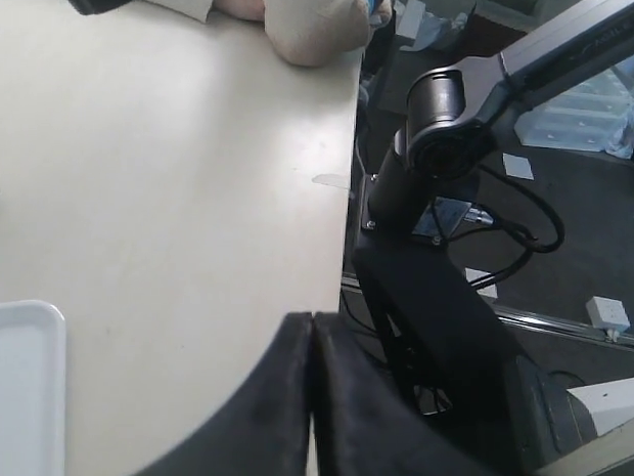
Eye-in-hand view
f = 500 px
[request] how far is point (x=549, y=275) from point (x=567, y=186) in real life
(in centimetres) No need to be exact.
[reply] Around 43 cm.
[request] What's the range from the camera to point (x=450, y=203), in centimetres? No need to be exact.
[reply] It's roughly 49 cm from the lens.
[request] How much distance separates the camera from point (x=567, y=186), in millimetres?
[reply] I'd say 1754 mm.
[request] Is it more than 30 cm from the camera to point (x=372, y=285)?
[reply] yes
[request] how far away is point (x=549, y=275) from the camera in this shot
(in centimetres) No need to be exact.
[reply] Depth: 149 cm.
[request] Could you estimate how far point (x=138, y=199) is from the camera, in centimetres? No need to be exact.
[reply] It's roughly 53 cm from the lens.
